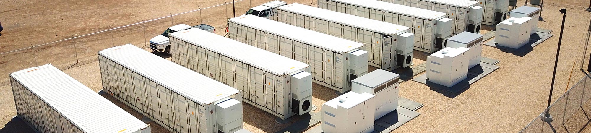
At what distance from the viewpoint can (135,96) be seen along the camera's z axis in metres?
22.6

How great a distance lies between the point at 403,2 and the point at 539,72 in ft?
40.1

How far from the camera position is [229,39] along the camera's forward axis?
2636 cm

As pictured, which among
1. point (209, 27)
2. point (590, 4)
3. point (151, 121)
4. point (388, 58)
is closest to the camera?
point (151, 121)

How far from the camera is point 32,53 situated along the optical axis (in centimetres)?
3262

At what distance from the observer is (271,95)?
2214 centimetres

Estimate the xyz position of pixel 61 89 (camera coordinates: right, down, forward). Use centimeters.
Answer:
(-916, 91, 2033)

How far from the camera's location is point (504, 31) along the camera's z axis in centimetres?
3166

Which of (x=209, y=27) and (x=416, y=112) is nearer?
(x=416, y=112)

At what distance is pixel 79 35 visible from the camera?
37.2m

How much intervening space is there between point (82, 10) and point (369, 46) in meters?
27.6

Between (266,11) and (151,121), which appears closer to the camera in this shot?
(151,121)

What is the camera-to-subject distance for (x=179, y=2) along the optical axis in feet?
152

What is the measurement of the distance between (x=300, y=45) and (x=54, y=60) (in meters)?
15.8

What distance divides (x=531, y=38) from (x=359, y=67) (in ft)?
50.9

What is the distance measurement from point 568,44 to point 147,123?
25.7 meters

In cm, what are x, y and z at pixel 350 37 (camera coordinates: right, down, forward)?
(309, -161, 2928)

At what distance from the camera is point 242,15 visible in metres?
31.8

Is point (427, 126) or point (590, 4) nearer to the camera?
point (427, 126)

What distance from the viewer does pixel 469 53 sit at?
26.3 m

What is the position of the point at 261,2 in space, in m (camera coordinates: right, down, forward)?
(-2.99, -5.63, 45.91)

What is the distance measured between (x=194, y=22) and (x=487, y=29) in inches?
845

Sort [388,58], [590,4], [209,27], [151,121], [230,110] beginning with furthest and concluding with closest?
[590,4], [209,27], [388,58], [151,121], [230,110]
